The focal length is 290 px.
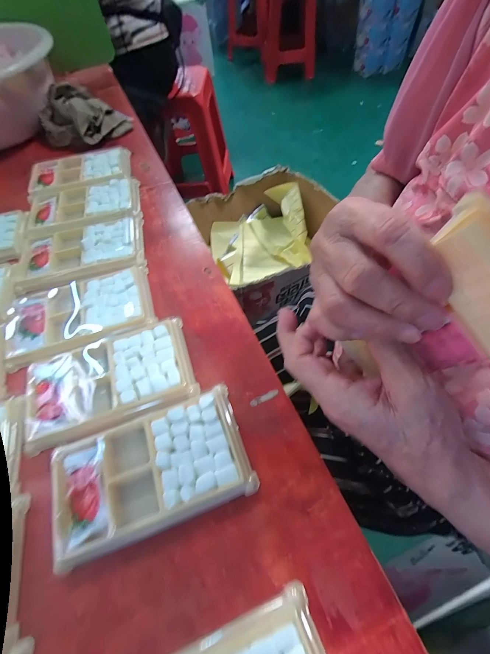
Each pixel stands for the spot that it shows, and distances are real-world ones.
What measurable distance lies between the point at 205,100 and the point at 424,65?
1112 mm

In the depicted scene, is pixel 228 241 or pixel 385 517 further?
pixel 228 241

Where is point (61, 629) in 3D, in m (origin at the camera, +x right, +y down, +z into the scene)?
(-0.112, 0.184, 0.175)

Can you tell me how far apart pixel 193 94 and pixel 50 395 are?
1.189 m

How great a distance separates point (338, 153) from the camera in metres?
1.654

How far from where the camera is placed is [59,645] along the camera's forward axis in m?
0.172

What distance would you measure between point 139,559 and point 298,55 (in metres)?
2.835

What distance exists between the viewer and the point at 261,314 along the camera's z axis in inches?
37.33

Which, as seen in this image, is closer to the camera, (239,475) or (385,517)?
(239,475)

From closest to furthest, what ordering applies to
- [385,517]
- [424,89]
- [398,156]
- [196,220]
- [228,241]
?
[424,89], [398,156], [385,517], [196,220], [228,241]

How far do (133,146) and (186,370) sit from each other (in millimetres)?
393

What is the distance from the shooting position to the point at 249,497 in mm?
199

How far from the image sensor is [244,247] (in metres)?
1.079

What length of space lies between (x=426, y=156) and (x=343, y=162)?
1.644 m

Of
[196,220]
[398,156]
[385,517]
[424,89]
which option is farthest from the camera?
[196,220]

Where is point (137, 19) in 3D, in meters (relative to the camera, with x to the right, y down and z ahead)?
(-0.303, -0.869, 0.813)

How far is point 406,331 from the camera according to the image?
0.156 m

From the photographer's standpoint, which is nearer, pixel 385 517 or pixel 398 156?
pixel 398 156

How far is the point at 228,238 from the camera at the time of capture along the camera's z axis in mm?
1122

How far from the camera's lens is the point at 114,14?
2.610 feet

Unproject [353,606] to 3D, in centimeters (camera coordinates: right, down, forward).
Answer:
(6.3, 16.3, 16.8)

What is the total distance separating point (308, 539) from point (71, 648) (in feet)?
0.506

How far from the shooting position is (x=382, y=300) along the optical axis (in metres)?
0.150
